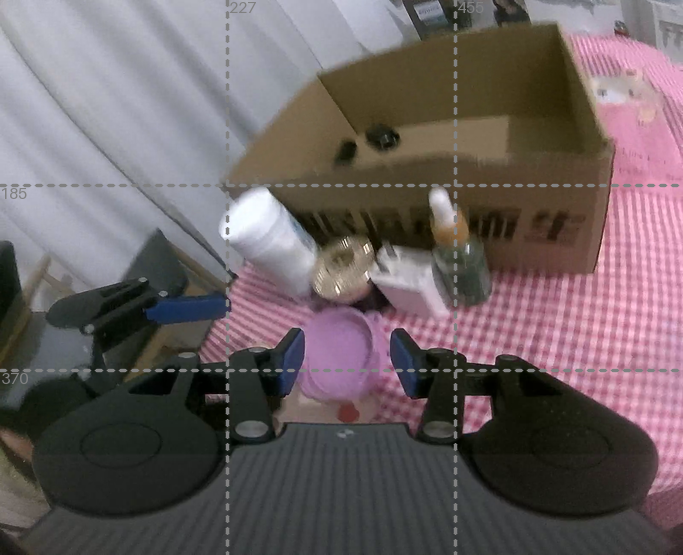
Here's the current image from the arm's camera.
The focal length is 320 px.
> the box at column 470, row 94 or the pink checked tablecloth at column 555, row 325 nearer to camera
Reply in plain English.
It's the pink checked tablecloth.
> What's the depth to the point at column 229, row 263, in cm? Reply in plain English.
About 117 cm.
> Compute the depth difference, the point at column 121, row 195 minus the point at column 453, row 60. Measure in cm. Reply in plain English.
The gap is 57 cm.
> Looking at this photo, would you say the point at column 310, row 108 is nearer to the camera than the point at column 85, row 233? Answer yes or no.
Yes.
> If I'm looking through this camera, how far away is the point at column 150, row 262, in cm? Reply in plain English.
76 cm from the camera.
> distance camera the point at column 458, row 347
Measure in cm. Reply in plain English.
I'd estimate 20 cm.
